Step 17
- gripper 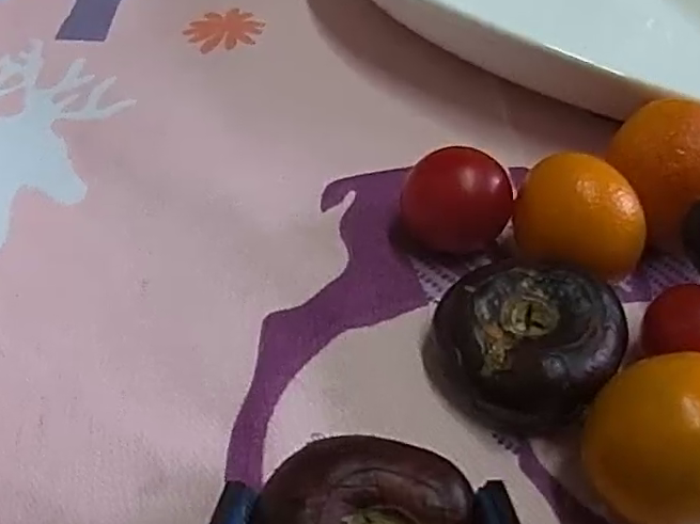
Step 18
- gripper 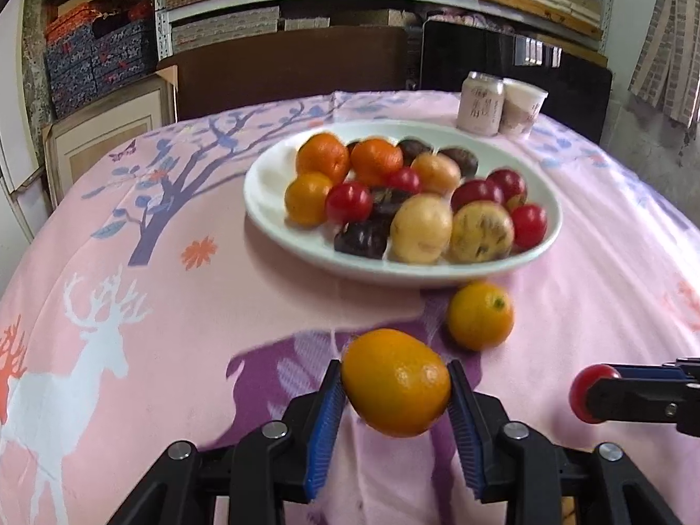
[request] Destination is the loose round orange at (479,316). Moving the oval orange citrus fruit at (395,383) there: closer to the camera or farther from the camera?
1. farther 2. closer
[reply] 1. farther
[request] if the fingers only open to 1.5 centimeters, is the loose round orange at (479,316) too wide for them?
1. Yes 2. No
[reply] 1. Yes
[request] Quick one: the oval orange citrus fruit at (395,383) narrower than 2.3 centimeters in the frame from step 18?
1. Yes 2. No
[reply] 2. No
